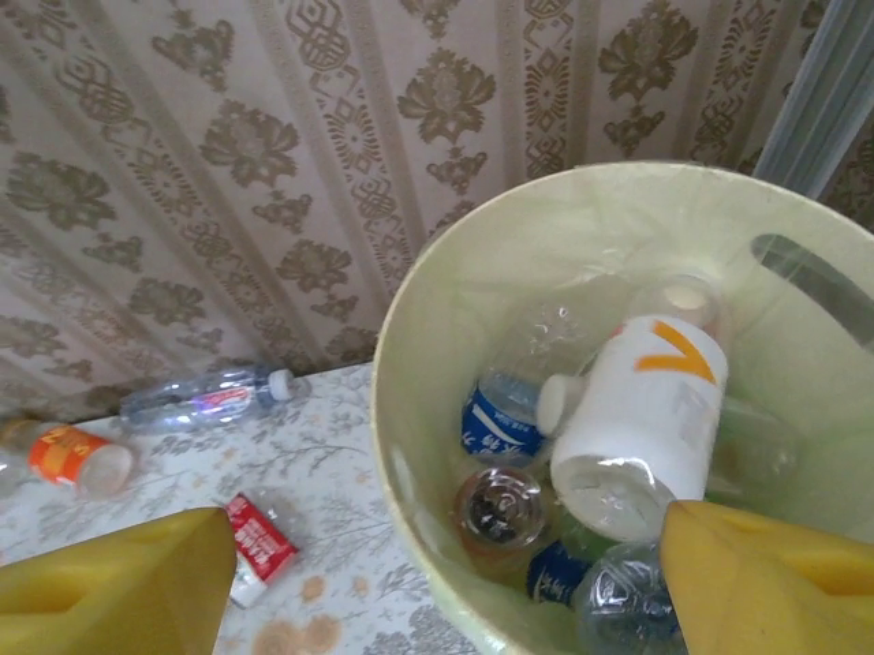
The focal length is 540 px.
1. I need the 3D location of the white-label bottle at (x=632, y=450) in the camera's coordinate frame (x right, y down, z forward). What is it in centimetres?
(8.8, 5.7, 24.3)
